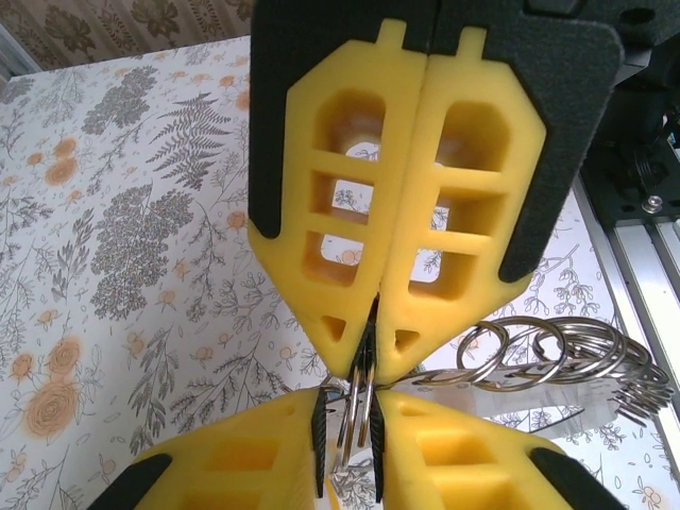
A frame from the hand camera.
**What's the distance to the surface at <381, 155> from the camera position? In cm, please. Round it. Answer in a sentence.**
Seen from the camera, the surface at <381, 155> lies at a depth of 6 centimetres.

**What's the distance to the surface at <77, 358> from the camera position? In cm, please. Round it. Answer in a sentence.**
Seen from the camera, the surface at <77, 358> lies at a depth of 35 centimetres.

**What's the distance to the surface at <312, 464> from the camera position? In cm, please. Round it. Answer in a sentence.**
Seen from the camera, the surface at <312, 464> lies at a depth of 7 centimetres.

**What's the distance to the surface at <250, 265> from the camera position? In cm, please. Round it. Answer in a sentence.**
Seen from the camera, the surface at <250, 265> lies at a depth of 36 centimetres.

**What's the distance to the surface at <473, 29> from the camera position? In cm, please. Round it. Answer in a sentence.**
Seen from the camera, the surface at <473, 29> lies at a depth of 6 centimetres.

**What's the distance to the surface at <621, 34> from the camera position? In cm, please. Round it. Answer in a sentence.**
Seen from the camera, the surface at <621, 34> lies at a depth of 9 centimetres.

